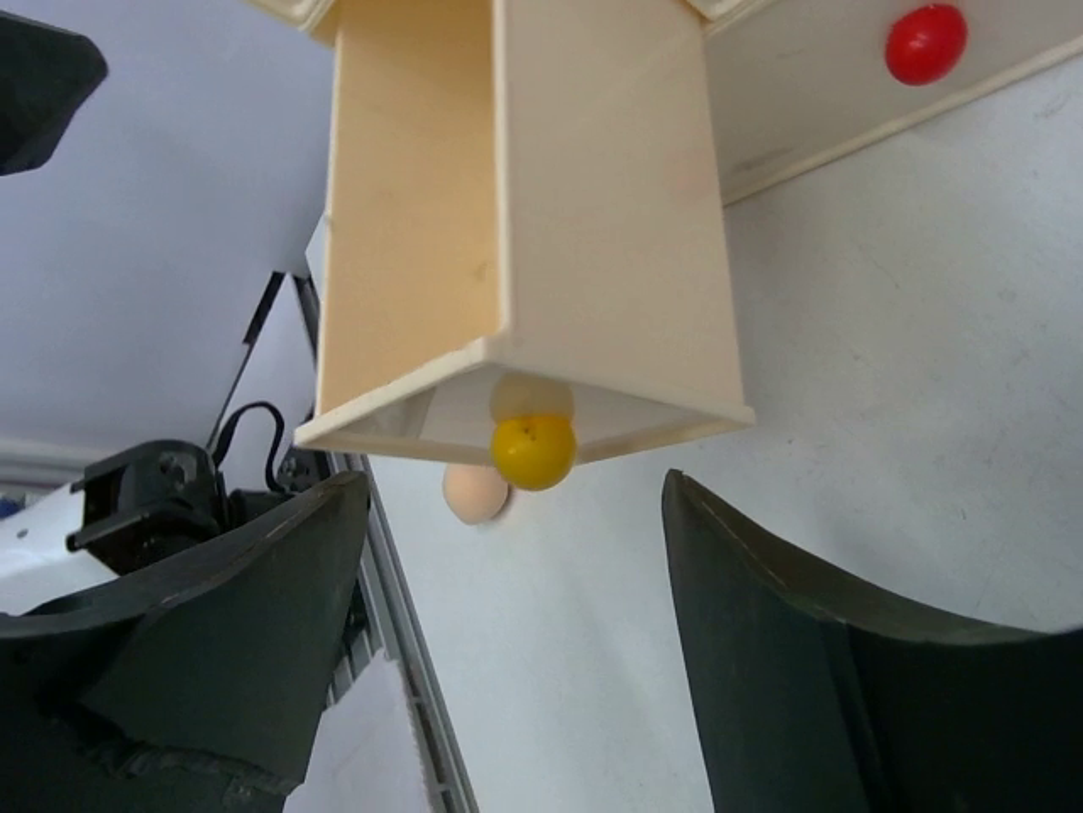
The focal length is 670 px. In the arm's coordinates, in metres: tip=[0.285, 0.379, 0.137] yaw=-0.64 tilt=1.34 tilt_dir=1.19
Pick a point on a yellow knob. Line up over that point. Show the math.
Yellow knob: pixel (532, 447)
Where the gripper would land: (513, 490)
Offset right in the picture ~ 0.011 m
Offset up in the picture ~ 0.007 m
Picture right, in the arm's axes = (cos(yaw), sin(yaw)) = (cos(-0.64), sin(-0.64)) = (0.802, -0.597)
Picture up, in the arm's axes = (-sin(yaw), cos(yaw)) = (0.597, 0.802)
Move = offset right * picture right + offset up * picture up = 0.011 * (0.802, -0.597) + 0.007 * (0.597, 0.802) = (0.013, -0.001) m
Goal = tip + move = (0.285, 0.379) + (0.013, -0.001) = (0.298, 0.378) m
Distance to move = sqrt(0.013**2 + (-0.001)**2) = 0.013 m
Lined up to begin with (within 0.02 m)? 0.013 < 0.02, so yes
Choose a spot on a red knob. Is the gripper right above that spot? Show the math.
Red knob: pixel (926, 41)
Where the gripper would land: (513, 490)
Offset right in the picture ~ 0.084 m
Offset up in the picture ~ 0.115 m
Picture right, in the arm's axes = (cos(yaw), sin(yaw)) = (cos(-0.64), sin(-0.64)) = (0.802, -0.597)
Picture up, in the arm's axes = (-sin(yaw), cos(yaw)) = (0.597, 0.802)
Move = offset right * picture right + offset up * picture up = 0.084 * (0.802, -0.597) + 0.115 * (0.597, 0.802) = (0.136, 0.042) m
Goal = tip + move = (0.285, 0.379) + (0.136, 0.042) = (0.421, 0.421) m
Distance to move = sqrt(0.136**2 + 0.042**2) = 0.142 m
Lined up (within 0.02 m)? 0.142 >= 0.02, so no
